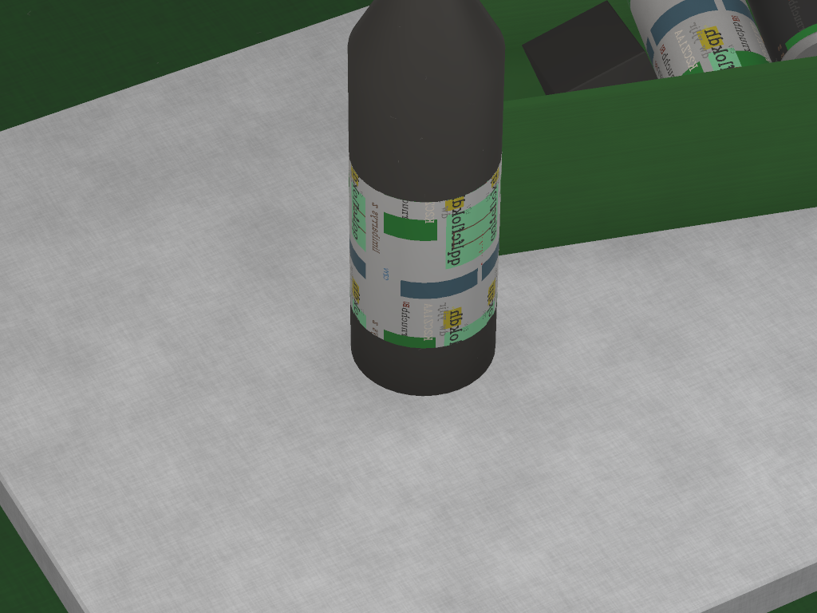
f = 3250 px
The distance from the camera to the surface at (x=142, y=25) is 3.20 m.
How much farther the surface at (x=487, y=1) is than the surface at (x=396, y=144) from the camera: 0.33 m.
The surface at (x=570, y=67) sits 2.06 m from the camera.
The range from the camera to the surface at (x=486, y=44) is 1.79 m.
